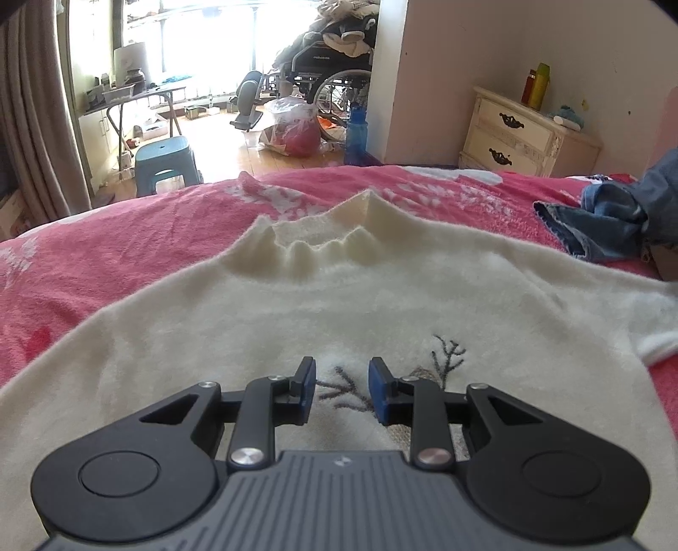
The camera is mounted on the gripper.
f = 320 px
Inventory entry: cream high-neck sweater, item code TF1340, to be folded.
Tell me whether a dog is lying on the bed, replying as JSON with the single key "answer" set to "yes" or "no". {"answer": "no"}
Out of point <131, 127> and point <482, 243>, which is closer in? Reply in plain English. Point <482, 243> is closer.
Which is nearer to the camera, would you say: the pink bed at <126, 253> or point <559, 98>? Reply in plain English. It's the pink bed at <126, 253>.
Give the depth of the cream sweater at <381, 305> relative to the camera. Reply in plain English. It's roughly 23 cm from the lens.
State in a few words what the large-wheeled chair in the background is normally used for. Helping people with limited mobility move
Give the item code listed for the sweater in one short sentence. The sweater's item code is TF1340.
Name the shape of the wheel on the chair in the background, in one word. Round
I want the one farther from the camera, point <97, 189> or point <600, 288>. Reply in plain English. Point <97, 189> is deeper.
